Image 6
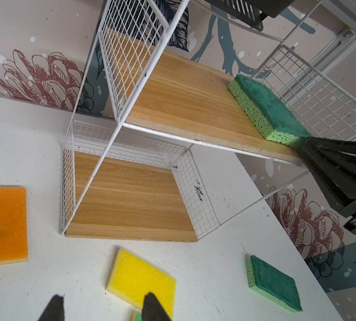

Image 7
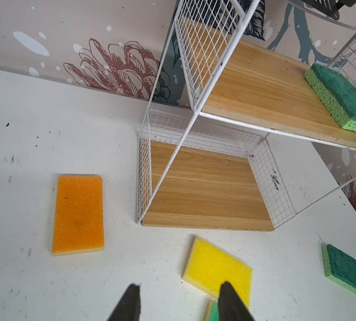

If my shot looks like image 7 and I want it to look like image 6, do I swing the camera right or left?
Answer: right
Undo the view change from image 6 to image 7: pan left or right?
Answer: right
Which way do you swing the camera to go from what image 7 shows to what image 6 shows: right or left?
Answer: right
